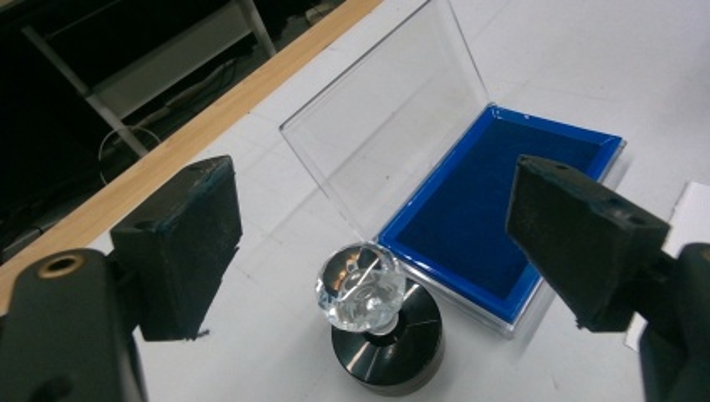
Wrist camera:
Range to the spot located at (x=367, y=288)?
roughly 13.0 centimetres
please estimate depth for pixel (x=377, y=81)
roughly 20.4 centimetres
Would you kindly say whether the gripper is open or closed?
The gripper is open.
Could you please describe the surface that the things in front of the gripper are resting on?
They are resting on a white tabletop with a light wood-coloured edge.
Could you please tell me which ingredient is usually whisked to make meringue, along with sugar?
Egg whites
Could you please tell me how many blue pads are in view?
There is one blue pad.
